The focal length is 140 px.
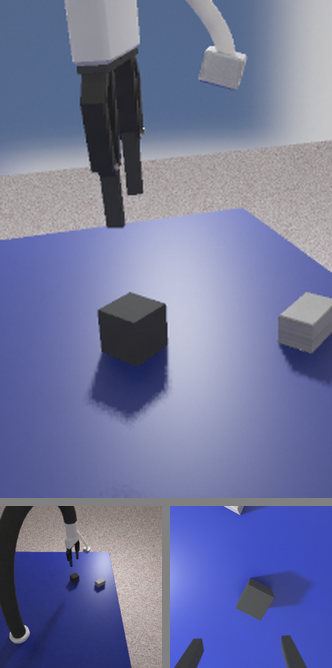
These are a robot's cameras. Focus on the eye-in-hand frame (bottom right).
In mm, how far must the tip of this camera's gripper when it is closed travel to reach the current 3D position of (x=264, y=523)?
185

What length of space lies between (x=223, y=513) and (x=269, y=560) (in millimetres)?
107

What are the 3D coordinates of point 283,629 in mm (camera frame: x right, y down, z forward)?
(65, 86, 272)

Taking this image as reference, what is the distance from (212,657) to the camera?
0.981 feet

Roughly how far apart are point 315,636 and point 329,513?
224mm

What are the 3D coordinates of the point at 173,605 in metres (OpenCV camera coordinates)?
(-0.153, 0.036, 0.268)

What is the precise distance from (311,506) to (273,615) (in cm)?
19.5

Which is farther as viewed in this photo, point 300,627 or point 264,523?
point 300,627

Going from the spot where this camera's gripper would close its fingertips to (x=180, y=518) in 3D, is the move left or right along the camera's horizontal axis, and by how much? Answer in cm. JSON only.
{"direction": "left", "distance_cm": 10.9}

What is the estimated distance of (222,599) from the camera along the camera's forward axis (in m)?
0.260

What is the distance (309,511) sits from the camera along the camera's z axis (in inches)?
8.38

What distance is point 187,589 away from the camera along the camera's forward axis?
257 mm

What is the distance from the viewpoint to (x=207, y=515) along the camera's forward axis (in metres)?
0.221

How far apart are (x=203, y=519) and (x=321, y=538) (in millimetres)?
198

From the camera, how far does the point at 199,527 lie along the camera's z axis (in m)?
0.226

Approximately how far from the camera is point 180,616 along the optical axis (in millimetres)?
275

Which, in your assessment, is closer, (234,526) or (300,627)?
(234,526)

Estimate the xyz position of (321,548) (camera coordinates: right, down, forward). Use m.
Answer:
(0.118, -0.065, 0.227)

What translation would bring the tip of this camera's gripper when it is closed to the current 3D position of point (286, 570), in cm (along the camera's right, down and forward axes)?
(7.1, -8.1, 11.6)

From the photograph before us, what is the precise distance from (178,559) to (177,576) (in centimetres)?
3.1

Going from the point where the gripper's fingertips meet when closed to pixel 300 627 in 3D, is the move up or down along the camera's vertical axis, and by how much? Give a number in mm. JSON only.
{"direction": "down", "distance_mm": 29}

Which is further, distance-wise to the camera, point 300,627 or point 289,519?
point 300,627

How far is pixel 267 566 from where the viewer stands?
0.239 m

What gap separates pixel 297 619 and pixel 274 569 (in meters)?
0.108

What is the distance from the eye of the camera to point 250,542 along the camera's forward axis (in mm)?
229
